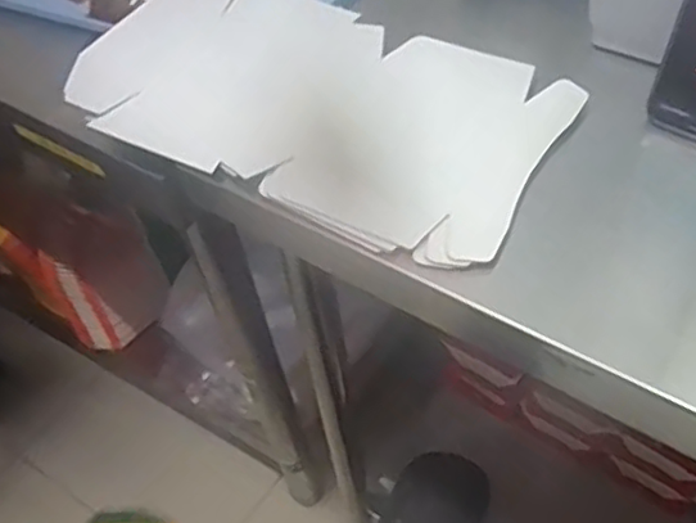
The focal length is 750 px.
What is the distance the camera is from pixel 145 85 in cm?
54.2

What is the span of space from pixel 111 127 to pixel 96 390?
85.2cm

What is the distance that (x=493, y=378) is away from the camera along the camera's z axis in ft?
3.087

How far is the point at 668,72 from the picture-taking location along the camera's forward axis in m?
0.454

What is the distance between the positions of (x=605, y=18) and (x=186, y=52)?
298mm

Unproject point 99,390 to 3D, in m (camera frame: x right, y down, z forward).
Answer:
(-0.411, 0.215, 1.276)

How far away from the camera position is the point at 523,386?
969 mm

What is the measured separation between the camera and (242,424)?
1071mm

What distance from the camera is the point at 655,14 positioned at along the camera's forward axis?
48.0 cm

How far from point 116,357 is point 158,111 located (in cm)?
75.1

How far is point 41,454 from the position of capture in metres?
1.250

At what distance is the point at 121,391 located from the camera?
126.8cm

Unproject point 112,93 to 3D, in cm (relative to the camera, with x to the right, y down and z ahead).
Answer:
(-16.2, -11.6, 53.6)

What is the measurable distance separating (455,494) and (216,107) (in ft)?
1.830

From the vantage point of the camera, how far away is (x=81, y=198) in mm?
1019

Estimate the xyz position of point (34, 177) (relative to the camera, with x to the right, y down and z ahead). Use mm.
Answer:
(-419, -111, 1042)

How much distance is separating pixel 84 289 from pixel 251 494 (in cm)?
40.9

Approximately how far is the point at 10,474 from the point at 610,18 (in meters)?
1.136
